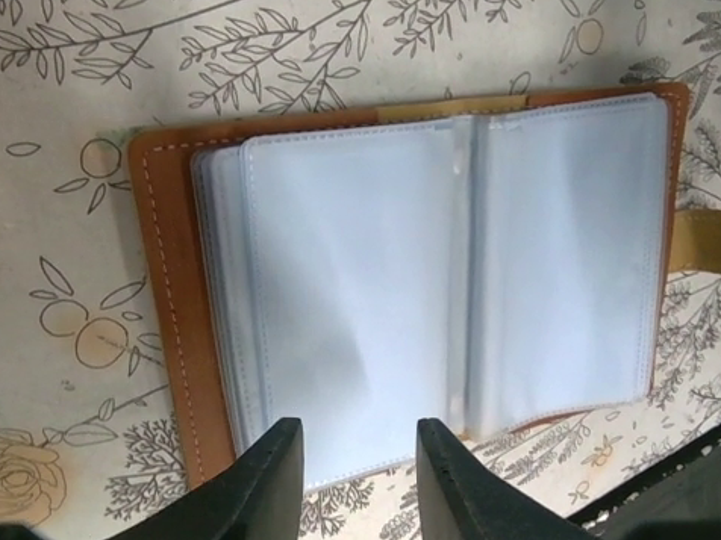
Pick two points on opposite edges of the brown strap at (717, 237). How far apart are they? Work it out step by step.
Real size ≈ 2.0 cm
Edge pixels: (715, 270), (720, 210)
Size in pixels = √((720 - 715)² + (270 - 210)²) = 60 px
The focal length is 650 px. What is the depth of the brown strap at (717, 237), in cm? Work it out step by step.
Distance from the camera = focal length × real size / size in pixels = 650 × 2.0 / 60 = 21.7 cm
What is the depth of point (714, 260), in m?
0.214
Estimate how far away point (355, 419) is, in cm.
17.9
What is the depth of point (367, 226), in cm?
15.9
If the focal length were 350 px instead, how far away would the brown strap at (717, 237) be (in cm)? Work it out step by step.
Distance from the camera = focal length × real size / size in pixels = 350 × 2.0 / 60 = 11.7 cm
